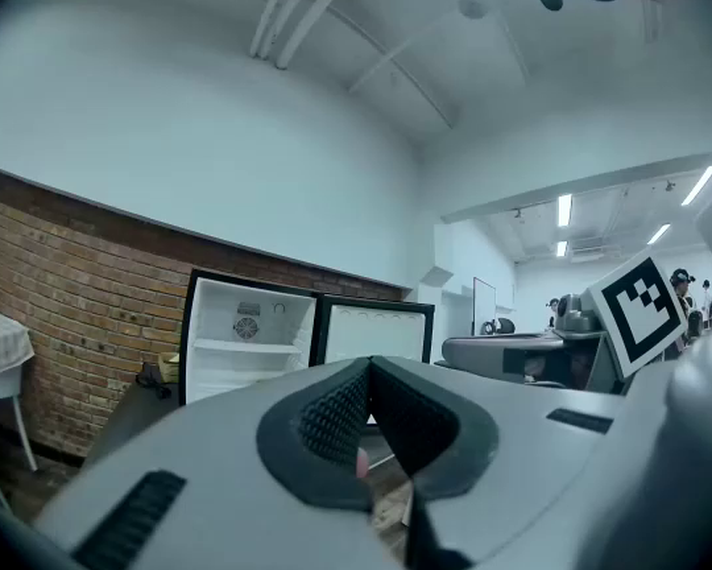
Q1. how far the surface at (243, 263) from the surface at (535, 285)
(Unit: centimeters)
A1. 629.9 centimeters

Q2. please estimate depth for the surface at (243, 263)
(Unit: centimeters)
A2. 102.4 centimeters

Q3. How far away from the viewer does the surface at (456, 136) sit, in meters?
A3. 1.669 meters

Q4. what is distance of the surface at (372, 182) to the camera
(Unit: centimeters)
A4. 153.0 centimeters

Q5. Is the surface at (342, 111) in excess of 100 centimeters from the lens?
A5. yes

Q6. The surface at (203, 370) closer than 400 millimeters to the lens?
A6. no

